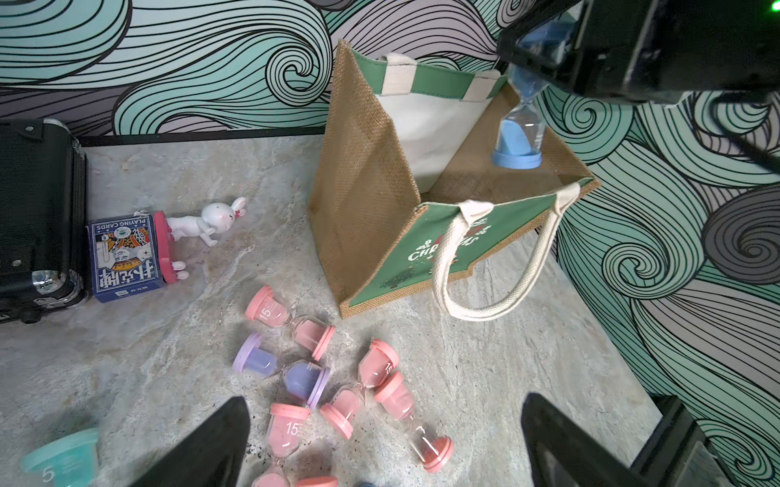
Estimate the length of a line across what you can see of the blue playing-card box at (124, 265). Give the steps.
Real span ≈ 9.4 cm
Opposite edges: (116, 217), (129, 295)
Span in pixels = √((129 − 116)² + (295 − 217)²) = 79 px
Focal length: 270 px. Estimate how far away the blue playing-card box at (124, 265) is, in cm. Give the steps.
Distance from the camera = focal length × real span ÷ span in pixels = 270 × 9.4 ÷ 79 = 32.1 cm
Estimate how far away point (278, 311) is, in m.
0.329
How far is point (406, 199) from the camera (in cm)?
21.4
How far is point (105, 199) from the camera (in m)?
0.350
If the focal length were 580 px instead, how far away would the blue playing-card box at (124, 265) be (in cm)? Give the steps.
Distance from the camera = focal length × real span ÷ span in pixels = 580 × 9.4 ÷ 79 = 69.0 cm
